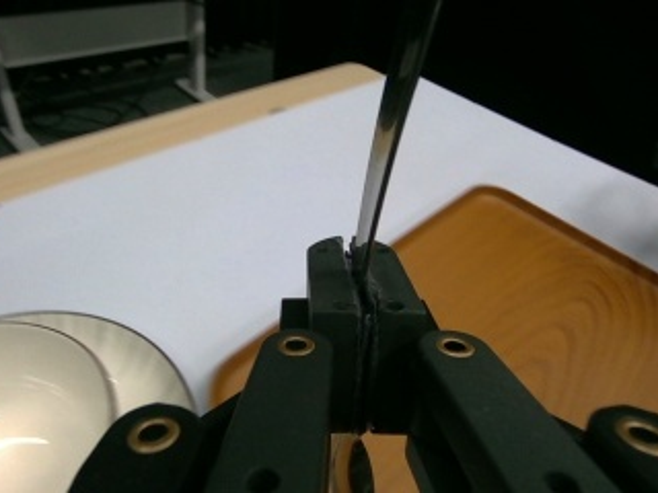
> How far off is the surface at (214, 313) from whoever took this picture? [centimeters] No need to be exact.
It's 32cm away.
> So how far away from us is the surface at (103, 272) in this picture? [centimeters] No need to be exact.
Somewhere near 32cm.
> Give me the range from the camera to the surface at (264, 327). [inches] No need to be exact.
Around 12in.
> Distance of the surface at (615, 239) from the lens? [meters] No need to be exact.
It's 0.47m away.
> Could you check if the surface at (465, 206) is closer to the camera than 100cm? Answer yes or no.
Yes
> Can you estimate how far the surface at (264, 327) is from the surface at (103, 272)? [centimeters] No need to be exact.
It comes to 13cm.
